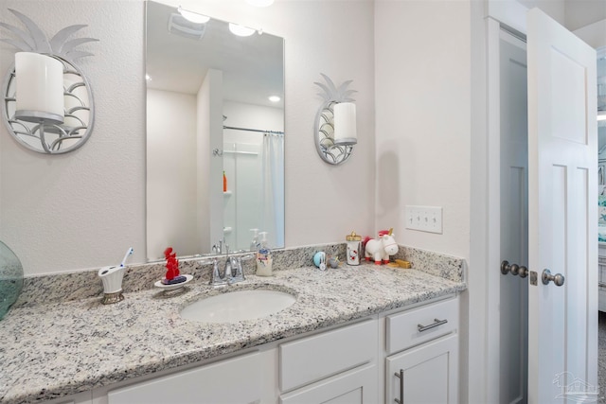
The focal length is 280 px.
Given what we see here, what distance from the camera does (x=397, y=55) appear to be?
4.97ft

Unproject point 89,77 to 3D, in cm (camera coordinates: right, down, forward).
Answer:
(-79, -46, 102)

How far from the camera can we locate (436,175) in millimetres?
1300

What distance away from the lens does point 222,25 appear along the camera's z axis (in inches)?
49.9

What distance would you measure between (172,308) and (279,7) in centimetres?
145

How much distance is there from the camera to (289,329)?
79 centimetres

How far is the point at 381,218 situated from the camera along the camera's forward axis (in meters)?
1.63

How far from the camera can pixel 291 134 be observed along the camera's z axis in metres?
1.43

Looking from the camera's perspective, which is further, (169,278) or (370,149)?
(370,149)

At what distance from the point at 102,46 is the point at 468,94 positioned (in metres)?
1.46

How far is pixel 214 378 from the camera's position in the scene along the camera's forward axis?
2.31 ft

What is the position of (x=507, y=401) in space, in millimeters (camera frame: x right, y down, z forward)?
(998, 978, 1356)

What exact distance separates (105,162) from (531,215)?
1.67 meters

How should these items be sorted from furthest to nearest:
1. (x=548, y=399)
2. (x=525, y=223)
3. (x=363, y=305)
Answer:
(x=525, y=223)
(x=548, y=399)
(x=363, y=305)

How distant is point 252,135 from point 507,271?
4.43 feet

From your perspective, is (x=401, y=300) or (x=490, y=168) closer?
(x=401, y=300)

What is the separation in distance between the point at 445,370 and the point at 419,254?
489 mm

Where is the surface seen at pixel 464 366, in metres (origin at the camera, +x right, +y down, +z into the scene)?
(0.69, 0.70, 1.18)

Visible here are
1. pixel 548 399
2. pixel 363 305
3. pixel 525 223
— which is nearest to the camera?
pixel 363 305

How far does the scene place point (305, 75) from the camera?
147 centimetres

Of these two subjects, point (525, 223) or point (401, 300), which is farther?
point (525, 223)

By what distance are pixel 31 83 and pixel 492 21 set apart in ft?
5.70

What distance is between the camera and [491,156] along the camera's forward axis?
1.21 metres
